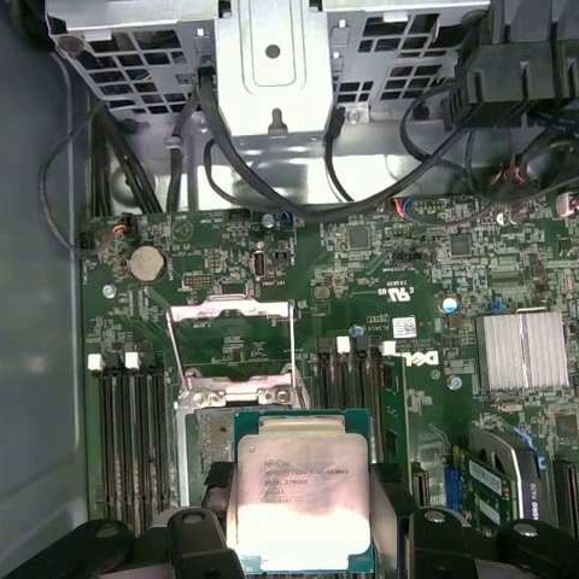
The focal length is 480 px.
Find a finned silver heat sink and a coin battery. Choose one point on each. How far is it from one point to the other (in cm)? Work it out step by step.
Finned silver heat sink: at (522, 351), depth: about 26.0 cm
Coin battery: at (145, 262), depth: about 27.3 cm
Offset across the image: about 21.5 cm
Depth offset = 27.3 - 26.0 = 1.3 cm
Distance = sqrt(offset across the image^2 + depth offset^2) = sqrt(21.5^2 + 1.3^2) = 21.5 cm
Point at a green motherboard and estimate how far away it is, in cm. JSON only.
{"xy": [374, 259], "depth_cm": 27.6}
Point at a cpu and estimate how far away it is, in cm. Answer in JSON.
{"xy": [303, 493], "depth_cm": 15.3}
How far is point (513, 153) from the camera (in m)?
0.27
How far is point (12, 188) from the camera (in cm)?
21.4
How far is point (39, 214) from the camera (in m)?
0.24
